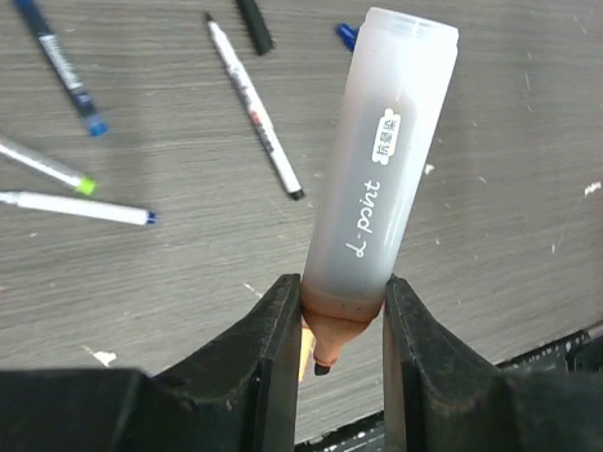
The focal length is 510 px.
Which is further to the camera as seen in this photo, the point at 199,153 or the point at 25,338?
the point at 199,153

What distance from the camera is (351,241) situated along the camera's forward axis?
12.8cm

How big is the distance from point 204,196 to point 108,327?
9.9 centimetres

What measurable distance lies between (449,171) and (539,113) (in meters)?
0.135

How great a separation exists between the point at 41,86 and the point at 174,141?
0.077m

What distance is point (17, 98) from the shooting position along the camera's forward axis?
0.944ft

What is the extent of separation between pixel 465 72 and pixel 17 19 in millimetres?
334

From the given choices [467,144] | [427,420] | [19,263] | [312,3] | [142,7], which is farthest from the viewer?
[467,144]

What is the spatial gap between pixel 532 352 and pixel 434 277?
6.33 inches

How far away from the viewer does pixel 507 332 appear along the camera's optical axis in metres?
0.472

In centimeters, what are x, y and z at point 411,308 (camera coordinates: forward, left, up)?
(11.1, -2.5, -1.8)

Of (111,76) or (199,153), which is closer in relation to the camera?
(111,76)

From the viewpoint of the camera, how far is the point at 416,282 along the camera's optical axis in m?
0.418

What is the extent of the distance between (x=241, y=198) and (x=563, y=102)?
1.183 ft

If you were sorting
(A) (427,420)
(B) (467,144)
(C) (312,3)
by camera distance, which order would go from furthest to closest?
(B) (467,144) → (C) (312,3) → (A) (427,420)

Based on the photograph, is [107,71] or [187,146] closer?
[107,71]

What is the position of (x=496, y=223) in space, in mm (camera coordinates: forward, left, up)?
(459, -183, 2)

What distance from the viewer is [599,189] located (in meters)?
0.531

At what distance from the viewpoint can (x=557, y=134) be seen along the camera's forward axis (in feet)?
1.622

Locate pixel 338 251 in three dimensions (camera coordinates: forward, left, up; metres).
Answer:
(0.129, -0.010, -0.007)

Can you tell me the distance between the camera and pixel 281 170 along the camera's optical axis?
0.351 metres

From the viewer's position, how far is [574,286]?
1.693 ft

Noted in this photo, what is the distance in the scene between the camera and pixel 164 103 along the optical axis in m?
0.322
